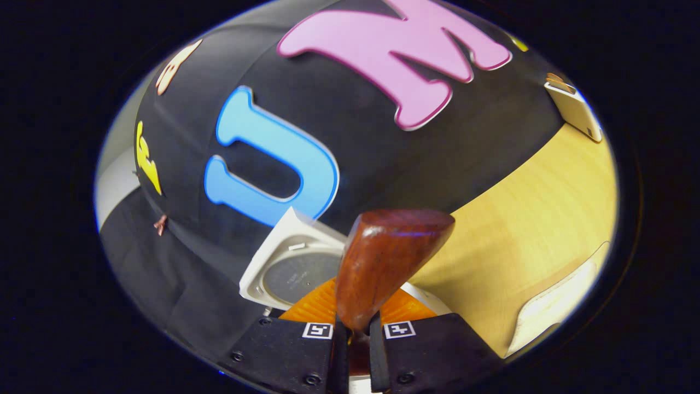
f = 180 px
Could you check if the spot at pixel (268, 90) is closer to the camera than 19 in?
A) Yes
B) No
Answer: A) Yes
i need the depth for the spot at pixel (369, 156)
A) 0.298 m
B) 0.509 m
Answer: A) 0.298 m
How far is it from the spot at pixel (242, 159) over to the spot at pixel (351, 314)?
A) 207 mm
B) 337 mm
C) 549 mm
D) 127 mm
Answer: B) 337 mm
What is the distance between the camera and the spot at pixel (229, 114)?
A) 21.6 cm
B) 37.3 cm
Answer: A) 21.6 cm
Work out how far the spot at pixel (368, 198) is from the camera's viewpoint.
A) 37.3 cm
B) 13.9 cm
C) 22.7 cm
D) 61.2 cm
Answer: A) 37.3 cm
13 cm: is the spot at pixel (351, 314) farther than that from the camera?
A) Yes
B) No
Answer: B) No
